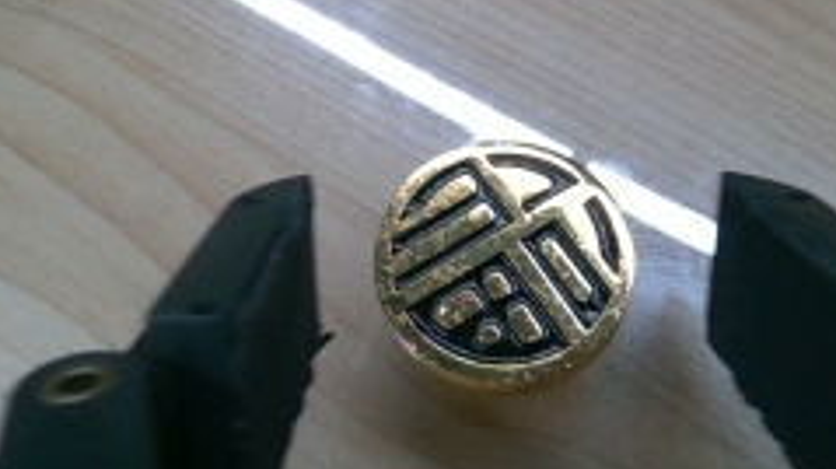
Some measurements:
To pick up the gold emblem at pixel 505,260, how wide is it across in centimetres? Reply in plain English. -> I'd say 3.2cm.
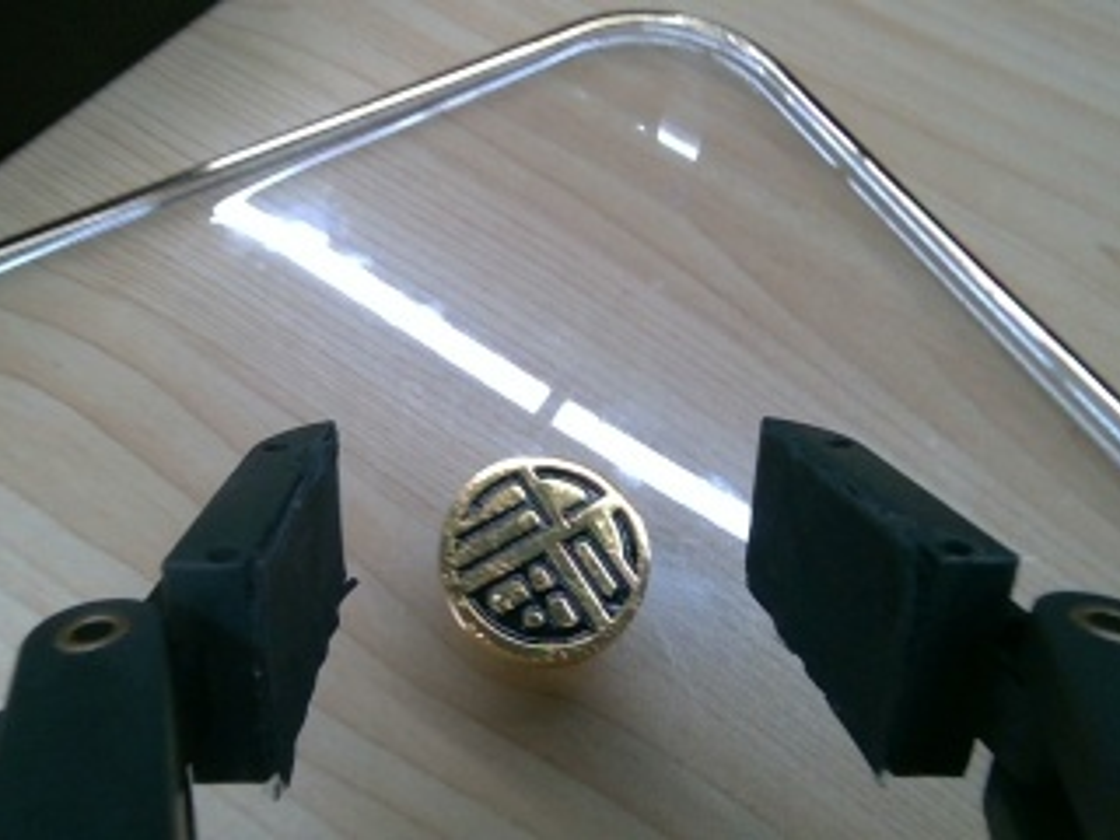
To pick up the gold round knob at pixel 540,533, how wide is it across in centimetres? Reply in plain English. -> I'd say 3.2cm.
